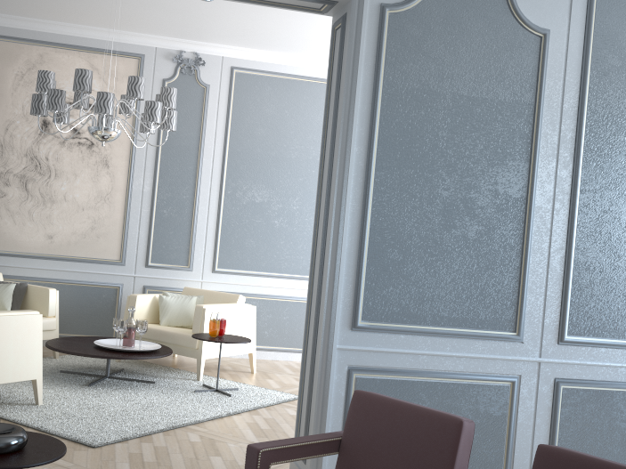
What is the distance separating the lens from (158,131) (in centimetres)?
681

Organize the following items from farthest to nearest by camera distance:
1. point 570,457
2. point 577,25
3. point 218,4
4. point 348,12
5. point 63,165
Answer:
point 63,165
point 218,4
point 577,25
point 348,12
point 570,457

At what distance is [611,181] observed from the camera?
3.79 meters

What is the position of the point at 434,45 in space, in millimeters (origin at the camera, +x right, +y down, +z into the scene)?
(543, -843, 3550)

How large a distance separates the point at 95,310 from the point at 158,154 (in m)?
1.45

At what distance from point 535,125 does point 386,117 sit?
28.4 inches

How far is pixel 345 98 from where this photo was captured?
11.4ft

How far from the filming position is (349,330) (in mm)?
3473

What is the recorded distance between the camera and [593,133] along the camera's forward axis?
3.76 m

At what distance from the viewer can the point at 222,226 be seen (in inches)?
275

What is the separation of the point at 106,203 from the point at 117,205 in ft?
0.33

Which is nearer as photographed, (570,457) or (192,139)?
(570,457)

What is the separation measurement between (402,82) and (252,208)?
3679 mm

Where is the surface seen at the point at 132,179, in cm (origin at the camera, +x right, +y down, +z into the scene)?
(-157, -48, 677)

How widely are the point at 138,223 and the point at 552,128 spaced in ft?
13.4

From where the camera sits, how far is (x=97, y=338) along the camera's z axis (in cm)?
579

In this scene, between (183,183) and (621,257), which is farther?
(183,183)

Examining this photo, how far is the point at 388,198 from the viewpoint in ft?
11.5

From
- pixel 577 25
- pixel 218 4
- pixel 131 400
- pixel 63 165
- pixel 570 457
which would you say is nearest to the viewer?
pixel 570 457

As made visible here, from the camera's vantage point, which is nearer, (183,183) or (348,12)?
(348,12)

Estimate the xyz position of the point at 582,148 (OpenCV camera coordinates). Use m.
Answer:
(1.25, -0.40, 3.74)

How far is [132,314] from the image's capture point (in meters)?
5.49

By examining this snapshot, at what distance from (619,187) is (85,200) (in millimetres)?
4447
